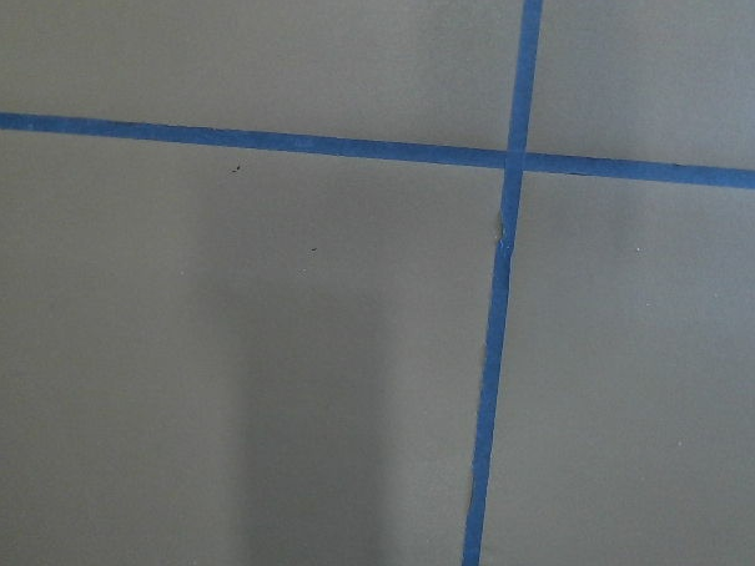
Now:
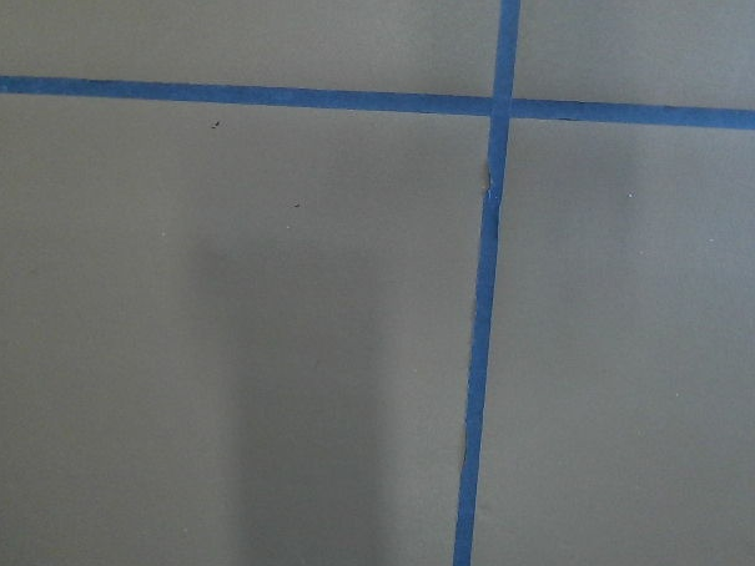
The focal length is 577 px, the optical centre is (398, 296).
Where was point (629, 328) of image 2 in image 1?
[635, 377]
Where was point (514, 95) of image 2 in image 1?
[528, 149]
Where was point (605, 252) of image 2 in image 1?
[613, 303]
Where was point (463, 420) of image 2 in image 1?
[471, 463]
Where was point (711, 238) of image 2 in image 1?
[716, 293]
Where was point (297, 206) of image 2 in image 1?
[314, 249]
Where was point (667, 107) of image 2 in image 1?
[675, 166]
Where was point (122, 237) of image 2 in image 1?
[142, 274]
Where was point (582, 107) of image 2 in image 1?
[593, 163]
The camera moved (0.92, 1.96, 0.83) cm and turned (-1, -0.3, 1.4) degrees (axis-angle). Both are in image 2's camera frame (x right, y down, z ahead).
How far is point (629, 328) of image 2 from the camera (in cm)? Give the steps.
Match in image 1: (635, 377)
Lens distortion: small
Without the rotation = (635, 377) rotated by (1, 0.3, -1.4) degrees = (640, 361)
Shift in y = 361 - 328 = 33 px
Pixels from centre = 361 - 296 = 65 px
Depth = (focal length × move down - pixels from centre × move ahead) / shift = (577 × 1.96 - 65 × 0.83) / 33 = (1130.92 - 53.95) / 33 = 1076.97 / 33 = 32.6 cm
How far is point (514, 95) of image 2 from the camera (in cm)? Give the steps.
Match in image 1: (528, 149)
Lens distortion: small
Without the rotation = (528, 149) rotated by (1, 0.3, -1.4) degrees = (528, 135)
Shift in y = 135 - 95 = 40 px
Pixels from centre = 135 - 296 = -161 px
Depth = (focal length × move down - pixels from centre × move ahead) / shift = (577 × 1.96 - (-161) × 0.83) / 40 = (1130.92 - (-133.63)) / 40 = 1264.55 / 40 = 31.6 cm
